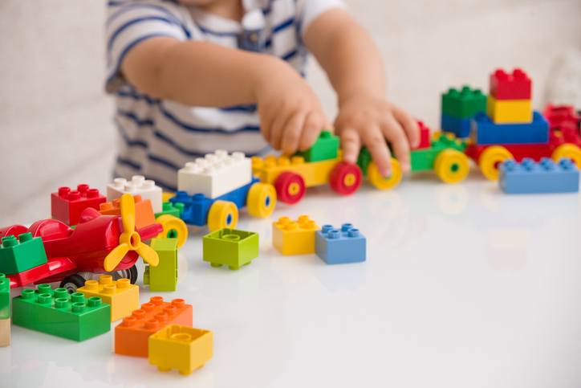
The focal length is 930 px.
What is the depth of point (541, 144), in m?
0.952
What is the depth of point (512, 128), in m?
0.950
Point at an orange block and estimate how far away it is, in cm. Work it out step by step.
Location: (149, 324)
Opposite edges: (115, 345), (184, 303)
Span in the image = sqrt((184 - 115)^2 + (345 - 303)^2) = 81 px
Actual span: about 4.6 cm
Depth = focal length * actual span / span in the image = 930 * 4.6 / 81 = 52.8 cm
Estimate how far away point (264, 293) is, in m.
0.615
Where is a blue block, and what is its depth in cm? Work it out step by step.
Location: (538, 176)
Opposite edges: (498, 176), (578, 176)
Span in the image = 578 - 498 = 80 px
Actual span: about 7.5 cm
Depth = focal length * actual span / span in the image = 930 * 7.5 / 80 = 87.2 cm
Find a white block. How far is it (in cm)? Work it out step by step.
Location: (215, 174)
Opposite edges: (177, 182), (251, 166)
Span in the image = sqrt((251 - 177)^2 + (182 - 166)^2) = 76 px
Actual span: about 6.1 cm
Depth = focal length * actual span / span in the image = 930 * 6.1 / 76 = 74.6 cm
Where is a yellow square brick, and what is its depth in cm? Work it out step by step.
Location: (113, 295)
Opposite edges: (85, 282), (138, 305)
Span in the image = sqrt((138 - 85)^2 + (305 - 282)^2) = 58 px
Actual span: about 3.5 cm
Depth = focal length * actual span / span in the image = 930 * 3.5 / 58 = 56.1 cm
